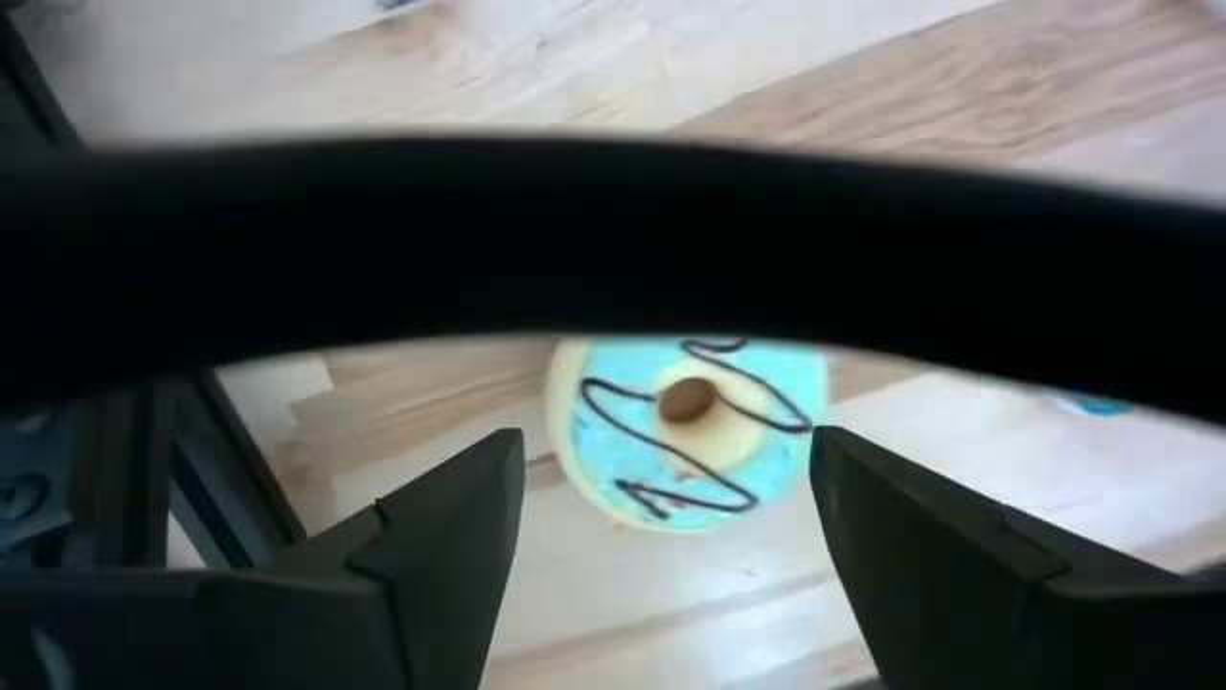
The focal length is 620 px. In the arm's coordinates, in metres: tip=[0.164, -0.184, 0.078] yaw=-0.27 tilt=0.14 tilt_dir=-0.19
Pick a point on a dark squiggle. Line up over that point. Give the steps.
Dark squiggle: at (700, 347)
Spot straight below the gripper: (620, 342)
Offset right in the picture ~ 0.022 m
Offset up in the picture ~ -0.001 m
Picture right, in the arm's axes = (cos(yaw), sin(yaw)) = (cos(-0.27), sin(-0.27)) = (0.964, -0.267)
Picture up, in the arm's axes = (-sin(yaw), cos(yaw)) = (0.267, 0.964)
Move = offset right * picture right + offset up * picture up = 0.022 * (0.964, -0.267) + (-0.001) * (0.267, 0.964) = (0.021, -0.007) m
New position = tip + move = (0.164, -0.184) + (0.021, -0.007) = (0.185, -0.191) m
Distance to move = sqrt(0.021**2 + (-0.007)**2) = 0.022 m
Lined up before moving (within 0.02 m)? 0.022 >= 0.02, so no
